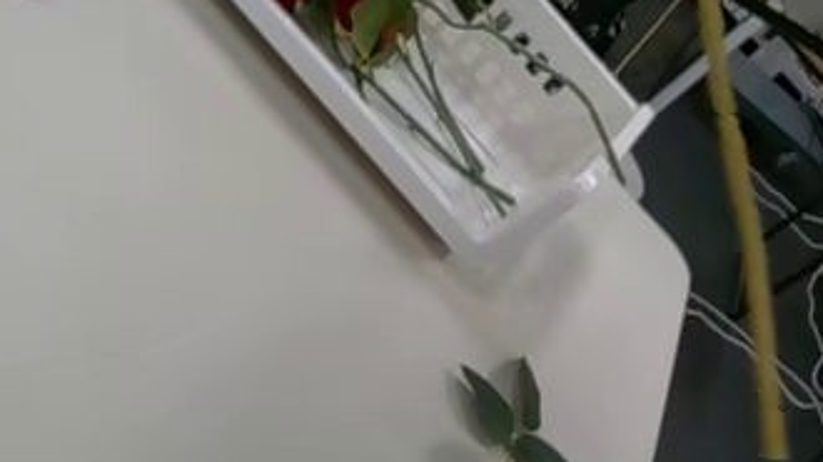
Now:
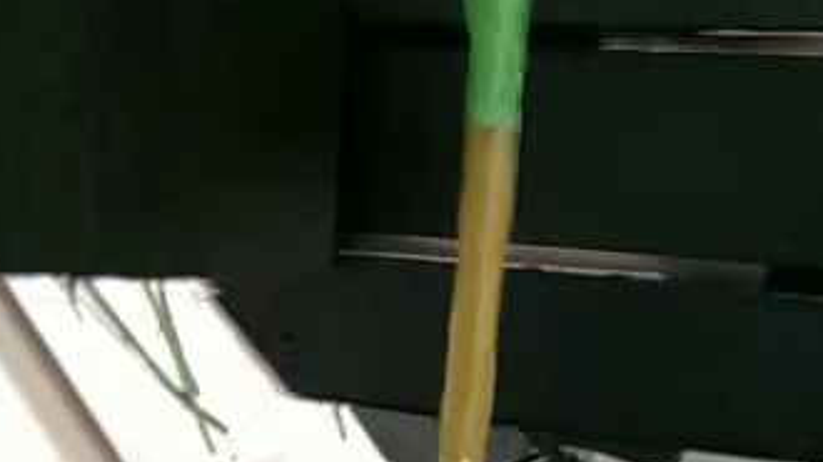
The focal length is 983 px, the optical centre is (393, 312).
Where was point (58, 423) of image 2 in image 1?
[369, 199]
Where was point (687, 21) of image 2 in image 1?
out of view
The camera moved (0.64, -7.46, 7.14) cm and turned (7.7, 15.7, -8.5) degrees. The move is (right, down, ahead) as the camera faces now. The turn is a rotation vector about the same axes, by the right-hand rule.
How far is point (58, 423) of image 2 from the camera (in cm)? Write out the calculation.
Match in image 1: (369, 199)
Lens distortion: small
Corrected for the turn = (369, 199) rotated by (-7.7, -15.7, 8.5) degrees = (100, 307)
Parallax in y = 307 − 423 = -116 px
Pixels from centre = 307 − 312 = -5 px
Depth = (focal length × move down − pixels from centre × move ahead) / parallax = (983 × (-7.46) − (-5) × 7.14) / (-116) = (-7333.18 − (-35.7)) / (-116) = -7297.48 / (-116) = 62.9 cm
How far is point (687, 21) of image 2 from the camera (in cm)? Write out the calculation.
Match in image 1: out of view, so can't triangulate
Estimated depth ≈ 10.2 cm
